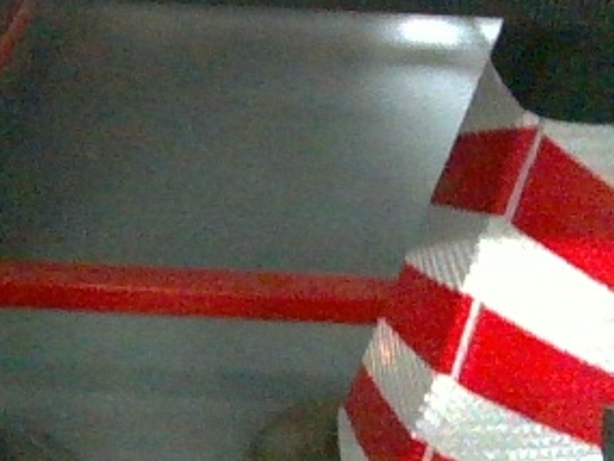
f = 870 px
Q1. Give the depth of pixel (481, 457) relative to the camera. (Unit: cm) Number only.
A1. 68.1

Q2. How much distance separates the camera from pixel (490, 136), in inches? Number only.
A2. 24.3

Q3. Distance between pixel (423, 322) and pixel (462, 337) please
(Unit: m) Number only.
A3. 0.066

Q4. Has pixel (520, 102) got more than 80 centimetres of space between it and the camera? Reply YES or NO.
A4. NO

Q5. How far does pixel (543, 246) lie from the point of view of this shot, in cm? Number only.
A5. 60.1

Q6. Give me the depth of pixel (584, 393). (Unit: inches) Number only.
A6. 26.2

